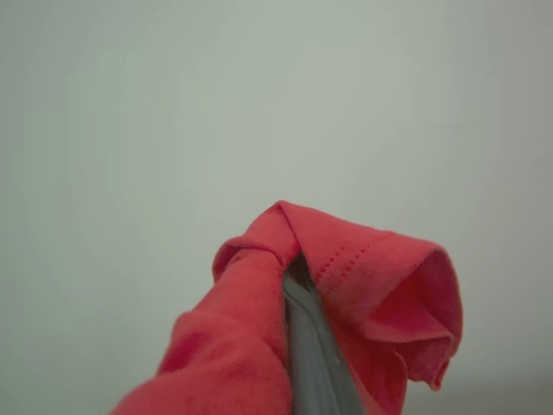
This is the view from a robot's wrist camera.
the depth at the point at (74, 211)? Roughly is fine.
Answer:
I'd say 67 cm.
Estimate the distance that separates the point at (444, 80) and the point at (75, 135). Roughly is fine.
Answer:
Roughly 82 cm.
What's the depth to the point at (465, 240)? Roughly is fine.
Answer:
The depth is 56 cm.
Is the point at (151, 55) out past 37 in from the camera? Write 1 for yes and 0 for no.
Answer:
0
